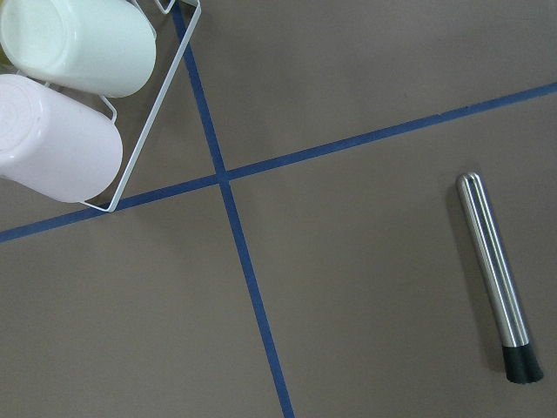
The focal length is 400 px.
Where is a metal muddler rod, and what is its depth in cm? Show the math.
Position in the image: (523, 369)
Edge pixels: (461, 175), (527, 382)
Span in the image = √((527 − 461)² + (382 − 175)²) = 217 px
Physical span ≈ 20.9 cm
Distance = focal length × physical span / span in the image = 400 × 20.9 / 217 = 38.5 cm
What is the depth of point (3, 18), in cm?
24.3
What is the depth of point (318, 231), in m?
0.405
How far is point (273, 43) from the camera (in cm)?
41.6
